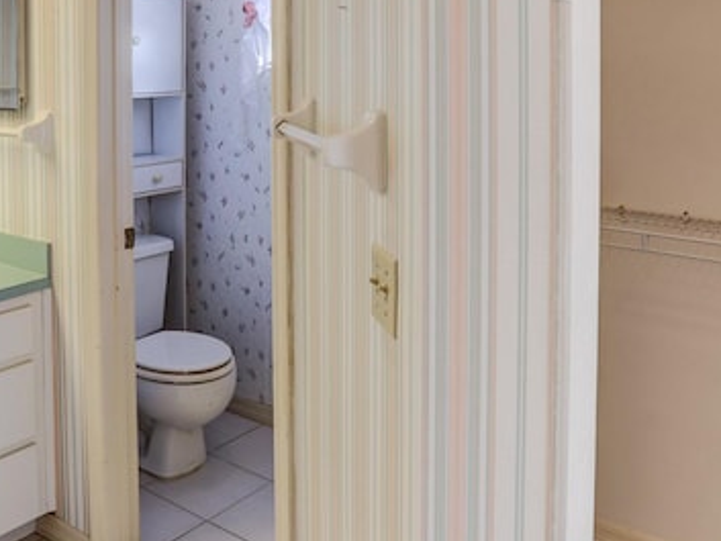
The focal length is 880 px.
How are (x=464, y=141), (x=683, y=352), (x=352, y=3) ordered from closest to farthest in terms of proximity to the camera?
(x=464, y=141), (x=352, y=3), (x=683, y=352)

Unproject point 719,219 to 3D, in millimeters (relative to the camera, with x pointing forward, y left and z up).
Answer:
(2356, -934, 134)

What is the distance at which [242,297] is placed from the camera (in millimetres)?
3562

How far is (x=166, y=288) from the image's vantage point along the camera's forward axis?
3.67 m

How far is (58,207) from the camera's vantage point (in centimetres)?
242

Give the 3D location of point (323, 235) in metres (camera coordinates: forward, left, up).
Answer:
(1.64, 0.07, 0.06)

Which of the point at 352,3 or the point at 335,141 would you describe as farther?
the point at 352,3

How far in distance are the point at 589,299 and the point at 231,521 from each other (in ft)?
7.53

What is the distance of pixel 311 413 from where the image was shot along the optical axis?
179 centimetres

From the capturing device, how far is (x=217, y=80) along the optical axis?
11.4 ft

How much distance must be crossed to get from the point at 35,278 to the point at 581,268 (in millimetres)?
2039

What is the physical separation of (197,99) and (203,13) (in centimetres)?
34

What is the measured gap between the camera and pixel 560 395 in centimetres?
75

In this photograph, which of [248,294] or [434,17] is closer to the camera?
[434,17]

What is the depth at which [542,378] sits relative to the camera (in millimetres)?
764

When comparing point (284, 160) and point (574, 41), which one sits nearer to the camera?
point (574, 41)

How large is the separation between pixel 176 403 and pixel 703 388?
1647 mm

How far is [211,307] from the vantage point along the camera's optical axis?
3.67 meters

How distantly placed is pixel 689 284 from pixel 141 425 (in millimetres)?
2033

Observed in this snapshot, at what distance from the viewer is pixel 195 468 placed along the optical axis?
10.3 ft

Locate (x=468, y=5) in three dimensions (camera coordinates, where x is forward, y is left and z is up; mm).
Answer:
(862, -104, 259)

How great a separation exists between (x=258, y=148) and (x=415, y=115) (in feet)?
7.99

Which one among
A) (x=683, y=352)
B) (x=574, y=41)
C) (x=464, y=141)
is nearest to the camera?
(x=574, y=41)
